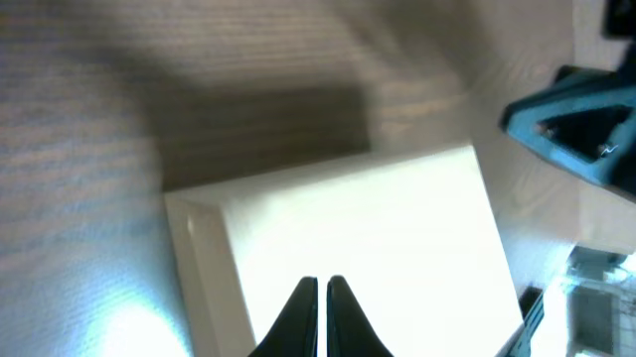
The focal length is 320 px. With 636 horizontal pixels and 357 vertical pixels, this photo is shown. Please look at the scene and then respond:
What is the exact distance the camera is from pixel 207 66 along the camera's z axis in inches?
8.41

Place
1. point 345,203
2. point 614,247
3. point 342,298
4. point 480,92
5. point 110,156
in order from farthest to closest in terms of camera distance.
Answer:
1. point 614,247
2. point 480,92
3. point 110,156
4. point 345,203
5. point 342,298

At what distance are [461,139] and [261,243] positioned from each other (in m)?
0.36

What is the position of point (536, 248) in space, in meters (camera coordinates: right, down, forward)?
(0.410, 0.132, 0.608)

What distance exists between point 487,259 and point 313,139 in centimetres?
16.1

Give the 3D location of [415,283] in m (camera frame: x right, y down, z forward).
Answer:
(0.055, 0.060, 0.185)

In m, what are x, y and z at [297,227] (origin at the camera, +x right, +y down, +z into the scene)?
(-0.010, 0.022, 0.145)

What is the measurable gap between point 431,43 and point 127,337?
1.287 ft

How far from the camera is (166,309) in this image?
205 mm

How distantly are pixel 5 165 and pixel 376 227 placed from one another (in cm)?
18.6

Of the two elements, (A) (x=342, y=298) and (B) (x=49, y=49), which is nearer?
(A) (x=342, y=298)

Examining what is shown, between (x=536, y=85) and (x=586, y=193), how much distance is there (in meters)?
0.39

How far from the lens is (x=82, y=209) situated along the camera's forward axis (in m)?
0.17

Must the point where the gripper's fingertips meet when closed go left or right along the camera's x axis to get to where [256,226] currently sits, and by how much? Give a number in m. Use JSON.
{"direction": "left", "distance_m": 0.026}

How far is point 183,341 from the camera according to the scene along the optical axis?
8.34 inches

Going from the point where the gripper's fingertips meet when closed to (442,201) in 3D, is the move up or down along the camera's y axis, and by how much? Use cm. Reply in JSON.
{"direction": "up", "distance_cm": 1.9}

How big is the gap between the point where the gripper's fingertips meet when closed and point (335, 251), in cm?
5.9

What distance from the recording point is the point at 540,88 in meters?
0.58

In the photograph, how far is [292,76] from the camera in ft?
0.84

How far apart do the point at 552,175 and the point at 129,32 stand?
74.3 cm

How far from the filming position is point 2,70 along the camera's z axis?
6.04 inches

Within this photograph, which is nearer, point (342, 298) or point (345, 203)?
point (342, 298)

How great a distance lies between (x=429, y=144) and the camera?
37.6 cm

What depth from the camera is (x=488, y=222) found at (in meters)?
0.24

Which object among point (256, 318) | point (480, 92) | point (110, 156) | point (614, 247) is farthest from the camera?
point (614, 247)

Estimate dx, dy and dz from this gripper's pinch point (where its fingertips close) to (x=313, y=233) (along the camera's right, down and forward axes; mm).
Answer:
(-2, -9, 53)

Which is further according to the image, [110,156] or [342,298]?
[110,156]
